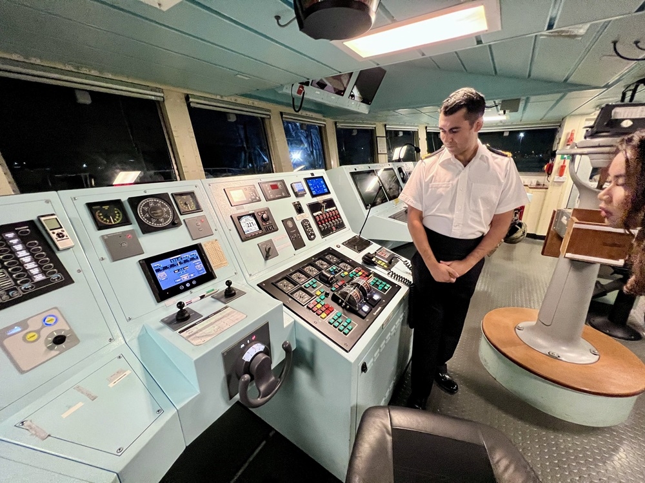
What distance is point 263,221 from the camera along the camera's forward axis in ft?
4.64

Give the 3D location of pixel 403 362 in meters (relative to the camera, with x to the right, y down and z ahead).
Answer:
(0.56, 0.84, 1.72)

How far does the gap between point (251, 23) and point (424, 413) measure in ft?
5.52

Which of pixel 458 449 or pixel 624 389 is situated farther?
pixel 624 389

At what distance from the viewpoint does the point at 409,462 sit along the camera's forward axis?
31.0 inches

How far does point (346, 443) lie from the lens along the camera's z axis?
1101 millimetres

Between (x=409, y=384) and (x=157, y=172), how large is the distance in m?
2.60

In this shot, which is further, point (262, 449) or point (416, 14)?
point (262, 449)

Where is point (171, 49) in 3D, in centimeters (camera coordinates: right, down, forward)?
(-75, -95, 123)

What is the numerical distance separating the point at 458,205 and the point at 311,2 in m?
1.04

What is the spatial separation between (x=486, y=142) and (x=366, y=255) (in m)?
6.34

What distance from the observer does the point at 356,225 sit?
235 cm

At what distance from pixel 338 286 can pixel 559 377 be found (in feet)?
4.87

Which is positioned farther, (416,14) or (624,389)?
(624,389)

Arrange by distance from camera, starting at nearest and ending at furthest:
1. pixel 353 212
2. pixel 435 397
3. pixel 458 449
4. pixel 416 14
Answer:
pixel 458 449
pixel 416 14
pixel 435 397
pixel 353 212

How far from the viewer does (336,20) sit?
0.78m

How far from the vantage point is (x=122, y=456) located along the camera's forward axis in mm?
572

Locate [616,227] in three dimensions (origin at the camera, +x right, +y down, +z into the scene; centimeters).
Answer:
(135, -7, 114)

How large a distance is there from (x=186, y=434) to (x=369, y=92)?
3369mm

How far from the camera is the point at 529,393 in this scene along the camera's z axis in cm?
160

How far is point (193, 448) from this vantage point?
1.44 m

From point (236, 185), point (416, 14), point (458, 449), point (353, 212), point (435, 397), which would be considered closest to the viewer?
point (458, 449)

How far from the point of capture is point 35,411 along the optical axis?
0.63 metres
